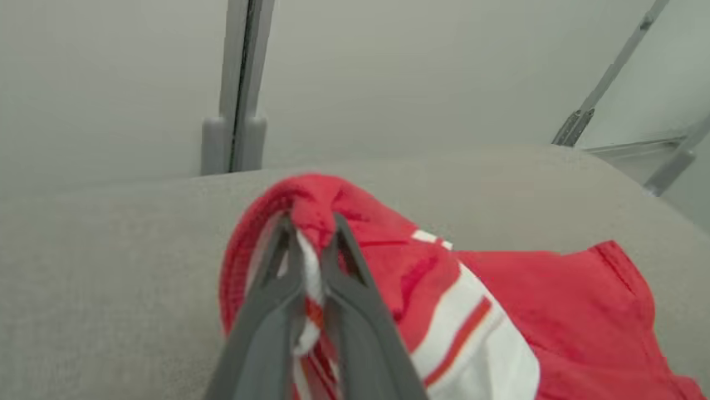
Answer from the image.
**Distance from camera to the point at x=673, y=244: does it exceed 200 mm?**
yes

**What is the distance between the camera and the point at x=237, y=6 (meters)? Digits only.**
0.548

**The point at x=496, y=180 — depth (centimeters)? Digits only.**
50.9

